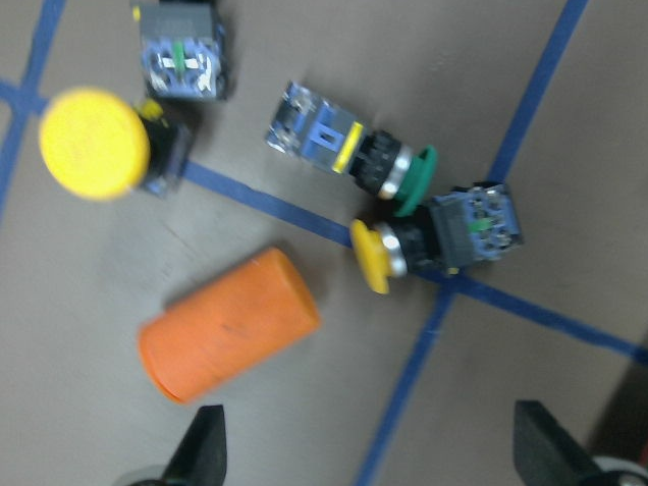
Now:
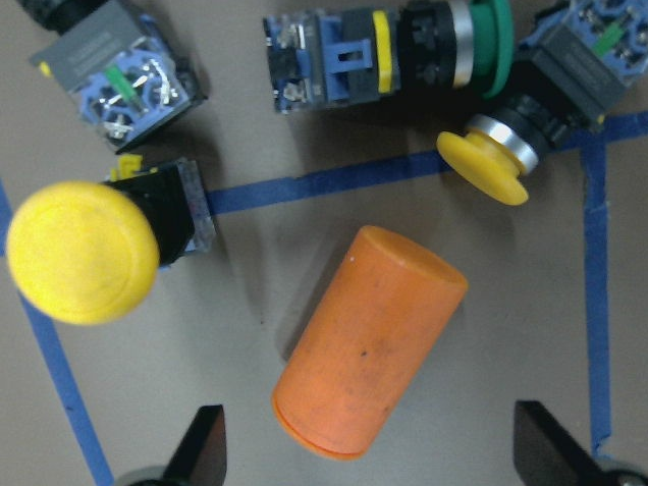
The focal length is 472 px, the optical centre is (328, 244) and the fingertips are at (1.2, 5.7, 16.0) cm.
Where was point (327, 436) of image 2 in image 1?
[167, 373]
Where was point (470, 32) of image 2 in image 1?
[404, 169]
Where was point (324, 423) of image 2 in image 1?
[171, 362]
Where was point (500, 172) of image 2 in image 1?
[377, 265]
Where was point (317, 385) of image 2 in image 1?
[183, 333]
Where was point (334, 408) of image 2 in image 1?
[184, 355]
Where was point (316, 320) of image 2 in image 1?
[208, 291]
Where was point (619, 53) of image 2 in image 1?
[481, 238]
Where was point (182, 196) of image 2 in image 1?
[169, 150]
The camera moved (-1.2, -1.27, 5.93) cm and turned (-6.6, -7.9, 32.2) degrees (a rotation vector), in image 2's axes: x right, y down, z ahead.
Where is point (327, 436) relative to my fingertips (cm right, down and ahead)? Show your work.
In image 1: (167, 373)
Lens distortion: small
With the camera's turn undone = (167, 373) rotated by (6.6, 7.9, -32.2) degrees = (310, 361)
Parallax in y = 361 − 436 = -75 px
Pixels from centre = 361 − 244 = 117 px
Depth = (focal length × move down − pixels from centre × move ahead) ÷ parallax = (472 × (-1.27) − 117 × 5.93) ÷ (-75) = (-599.44 − 693.81) ÷ (-75) = -1293.25 ÷ (-75) = 17.2 cm
Right of the camera = (x − centre x) × depth ÷ focal length = (327 − 328) × 17.2 ÷ 472 = 0.0 cm
Down from the camera = (y − centre y) × depth ÷ focal length = (436 − 244) × 17.2 ÷ 472 = 7.0 cm
From the fingertips = (right, down, depth) − fingertips = (0.0, 7.0, 17.2) − (1.2, 5.7, 16.0) = (-1.2, 1.3, 1.2) cm
Between the fingers? maybe
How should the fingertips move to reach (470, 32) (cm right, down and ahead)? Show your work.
In image 1: (404, 169)
Lens distortion: small
With the camera's turn undone = (404, 169) rotated by (6.6, 7.9, -32.2) degrees = (402, 63)
Parallax in x = 402 − 470 = -68 px
Pixels from centre = 402 − 328 = 74 px
Depth = (focal length × move right − pixels from centre × move ahead) ÷ parallax = (472 × (-1.2) − 74 × 5.93) ÷ (-68) = (-566.4 − 438.82) ÷ (-68) = -1005.22 ÷ (-68) = 14.8 cm
Right of the camera = (x − centre x) × depth ÷ focal length = (470 − 328) × 14.8 ÷ 472 = 4.5 cm
Down from the camera = (y − centre y) × depth ÷ focal length = (32 − 244) × 14.8 ÷ 472 = -6.6 cm
From the fingertips = (right, down, depth) − fingertips = (4.5, -6.6, 14.8) − (1.2, 5.7, 16.0) = (3.3, -12.3, -1.2) cm
Between the fingers? no
